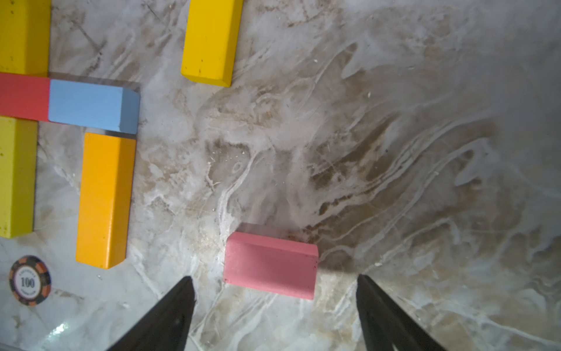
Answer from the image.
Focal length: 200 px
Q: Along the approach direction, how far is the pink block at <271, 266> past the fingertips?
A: Looking down the gripper's axis, the fingertips are behind the pink block at <271, 266> by 2.3cm.
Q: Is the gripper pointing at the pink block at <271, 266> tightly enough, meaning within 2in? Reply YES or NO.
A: YES
